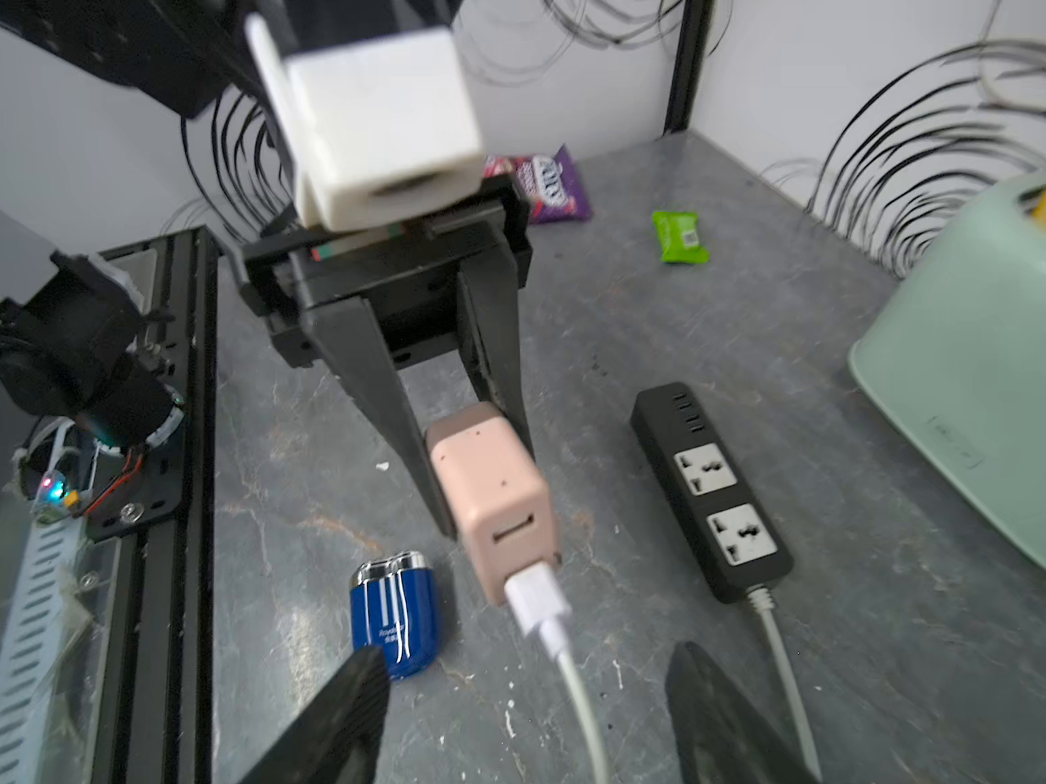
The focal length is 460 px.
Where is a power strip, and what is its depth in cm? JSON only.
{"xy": [743, 556], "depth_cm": 30.1}
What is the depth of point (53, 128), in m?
0.49
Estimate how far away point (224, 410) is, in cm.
43.0
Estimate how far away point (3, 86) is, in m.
0.46
